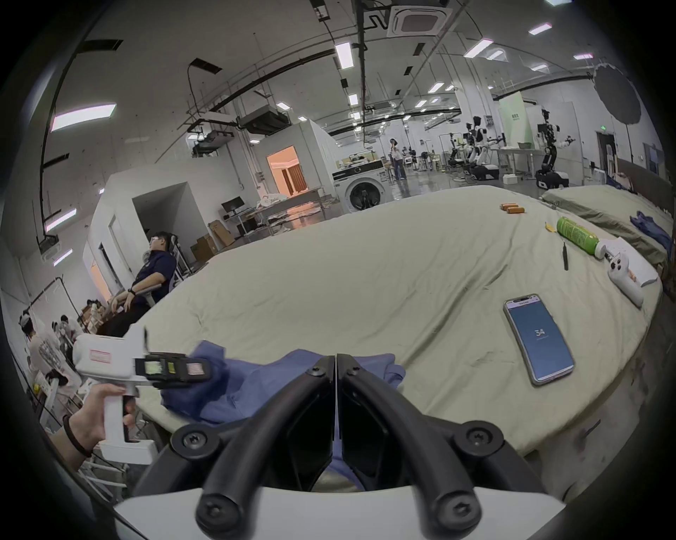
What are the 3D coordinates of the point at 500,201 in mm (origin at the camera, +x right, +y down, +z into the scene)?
(691, -293, 634)

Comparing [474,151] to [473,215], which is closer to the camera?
[473,215]

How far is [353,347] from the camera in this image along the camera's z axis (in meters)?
0.302

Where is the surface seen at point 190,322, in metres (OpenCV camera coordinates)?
(-0.482, 0.171, 0.524)

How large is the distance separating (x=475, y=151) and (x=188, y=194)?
781.9 cm

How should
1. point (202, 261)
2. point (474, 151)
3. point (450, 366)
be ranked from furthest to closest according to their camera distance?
1. point (202, 261)
2. point (474, 151)
3. point (450, 366)

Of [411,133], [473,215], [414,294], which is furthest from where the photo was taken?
[411,133]

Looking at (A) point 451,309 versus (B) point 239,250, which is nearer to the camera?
(A) point 451,309

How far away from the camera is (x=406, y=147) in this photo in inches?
263.44

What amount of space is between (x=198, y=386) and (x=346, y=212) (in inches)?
88.97

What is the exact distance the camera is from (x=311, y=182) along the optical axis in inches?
265.21

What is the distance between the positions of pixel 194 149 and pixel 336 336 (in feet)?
24.680

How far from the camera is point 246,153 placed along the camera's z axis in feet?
19.021

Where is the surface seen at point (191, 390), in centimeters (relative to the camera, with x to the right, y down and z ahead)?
(-22.0, 18.0, 21.0)

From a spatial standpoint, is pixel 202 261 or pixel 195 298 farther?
pixel 202 261

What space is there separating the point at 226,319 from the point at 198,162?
6.816 meters

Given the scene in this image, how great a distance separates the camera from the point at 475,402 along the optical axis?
6.31 inches

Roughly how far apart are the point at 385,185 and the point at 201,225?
534.8 cm

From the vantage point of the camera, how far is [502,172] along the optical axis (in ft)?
12.318

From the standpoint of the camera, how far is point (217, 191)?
5421 millimetres

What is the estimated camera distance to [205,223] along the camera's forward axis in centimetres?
490.1

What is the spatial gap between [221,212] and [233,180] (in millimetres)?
1498

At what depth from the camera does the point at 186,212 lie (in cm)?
473.7
